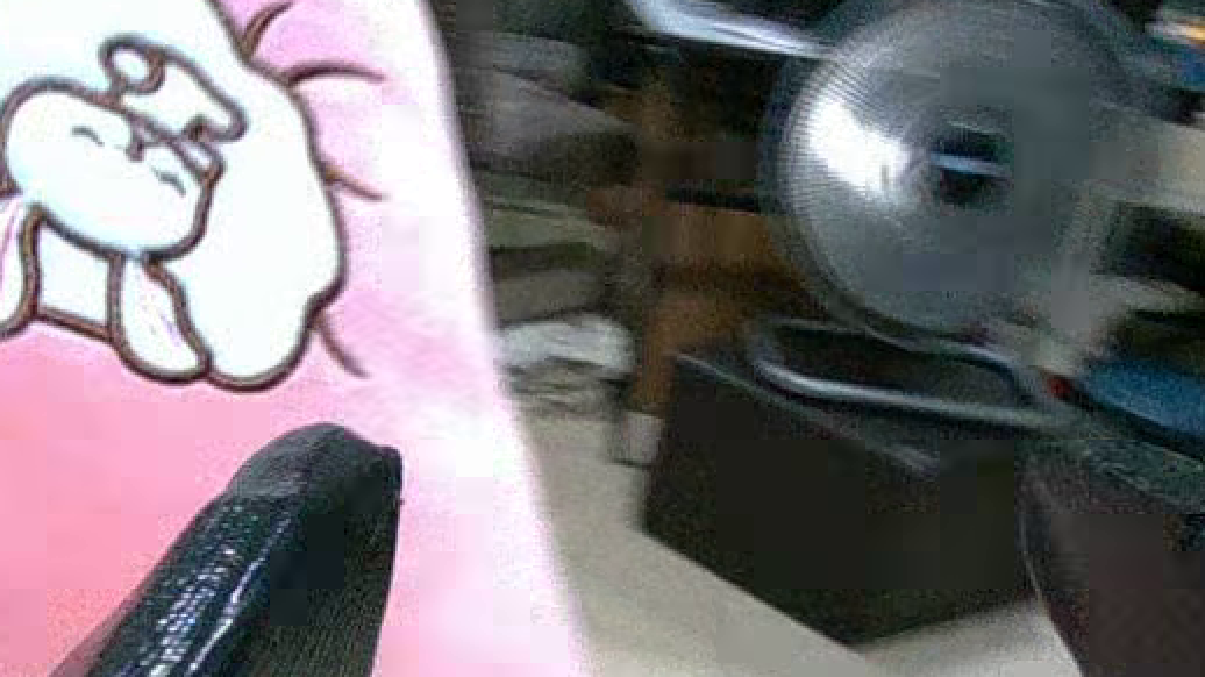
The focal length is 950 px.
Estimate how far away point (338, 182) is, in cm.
18.3
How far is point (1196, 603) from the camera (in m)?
0.07
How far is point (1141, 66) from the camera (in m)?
1.07
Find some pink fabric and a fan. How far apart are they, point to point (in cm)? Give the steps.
Pink fabric: at (117, 326), depth ≈ 16.8 cm
Fan: at (933, 147), depth ≈ 108.9 cm
Gap in the image plane ≈ 51.2 cm
Depth gap = 108.9 - 16.8 = 92.1 cm
Total distance = √(gap in the image plane² + depth gap²) = √(51.2² + 92.1²) = 105.4 cm
